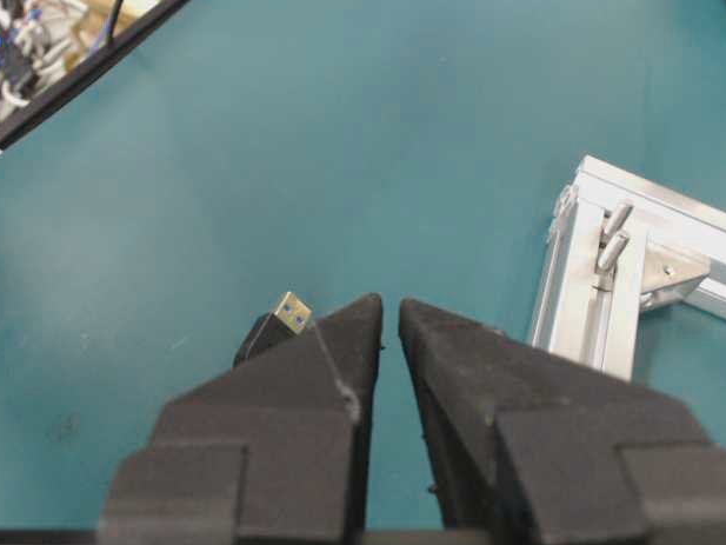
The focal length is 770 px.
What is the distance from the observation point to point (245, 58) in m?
0.349

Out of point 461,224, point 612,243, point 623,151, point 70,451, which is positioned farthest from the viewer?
point 623,151

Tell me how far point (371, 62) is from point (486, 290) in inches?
5.45

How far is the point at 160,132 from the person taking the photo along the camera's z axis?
12.10 inches

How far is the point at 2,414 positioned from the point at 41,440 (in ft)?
0.047

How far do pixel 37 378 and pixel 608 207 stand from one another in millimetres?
209

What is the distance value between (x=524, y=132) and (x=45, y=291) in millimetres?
223

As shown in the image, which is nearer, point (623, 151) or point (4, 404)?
point (4, 404)

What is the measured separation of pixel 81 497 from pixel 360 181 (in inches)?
6.44

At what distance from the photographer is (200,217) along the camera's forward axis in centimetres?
28.5

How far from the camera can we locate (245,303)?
0.265 m

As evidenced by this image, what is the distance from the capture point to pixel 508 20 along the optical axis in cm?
42.0

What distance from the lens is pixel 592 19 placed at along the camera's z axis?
441 millimetres

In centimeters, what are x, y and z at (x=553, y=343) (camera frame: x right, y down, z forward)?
(6.0, 2.2, 24.2)

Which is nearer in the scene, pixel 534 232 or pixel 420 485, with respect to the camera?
pixel 420 485

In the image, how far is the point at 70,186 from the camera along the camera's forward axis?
0.280 metres

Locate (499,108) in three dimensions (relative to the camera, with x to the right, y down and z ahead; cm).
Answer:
(6.5, -7.8, 36.8)

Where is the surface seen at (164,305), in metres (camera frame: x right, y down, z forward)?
(-0.067, 0.011, 0.257)

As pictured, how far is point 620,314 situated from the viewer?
10.05 inches

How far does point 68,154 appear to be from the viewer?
0.948ft

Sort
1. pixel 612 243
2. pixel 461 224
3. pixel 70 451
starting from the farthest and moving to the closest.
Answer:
pixel 461 224 > pixel 612 243 > pixel 70 451

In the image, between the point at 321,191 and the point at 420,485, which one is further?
the point at 321,191

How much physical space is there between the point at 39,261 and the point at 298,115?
0.420ft
